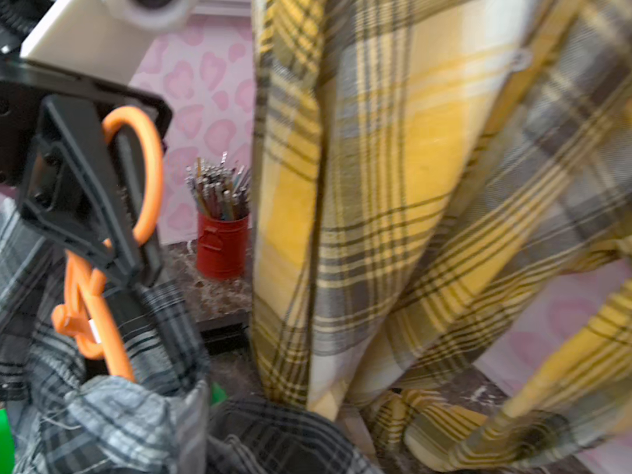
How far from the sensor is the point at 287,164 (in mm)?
248

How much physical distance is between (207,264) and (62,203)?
50.6 cm

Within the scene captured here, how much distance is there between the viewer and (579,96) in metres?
0.27

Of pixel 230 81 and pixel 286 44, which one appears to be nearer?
pixel 286 44

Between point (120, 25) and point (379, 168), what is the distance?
6.29 inches

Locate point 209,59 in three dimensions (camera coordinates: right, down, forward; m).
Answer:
(-0.197, -0.299, 0.696)

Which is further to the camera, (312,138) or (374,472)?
(374,472)

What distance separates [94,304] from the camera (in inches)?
6.85

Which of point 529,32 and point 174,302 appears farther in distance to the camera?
point 529,32

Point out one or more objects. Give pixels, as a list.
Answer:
- orange hanger (152, 178)

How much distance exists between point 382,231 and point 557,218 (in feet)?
0.54

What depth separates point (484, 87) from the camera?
24.9 centimetres

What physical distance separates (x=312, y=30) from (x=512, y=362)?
58.4 cm

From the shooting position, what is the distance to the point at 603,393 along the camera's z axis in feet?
1.20

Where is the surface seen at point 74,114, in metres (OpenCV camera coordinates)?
(-0.102, -0.049, 0.151)

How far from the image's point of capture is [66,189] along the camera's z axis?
167mm

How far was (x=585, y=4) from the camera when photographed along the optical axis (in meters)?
0.25

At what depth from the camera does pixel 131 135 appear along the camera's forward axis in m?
0.17
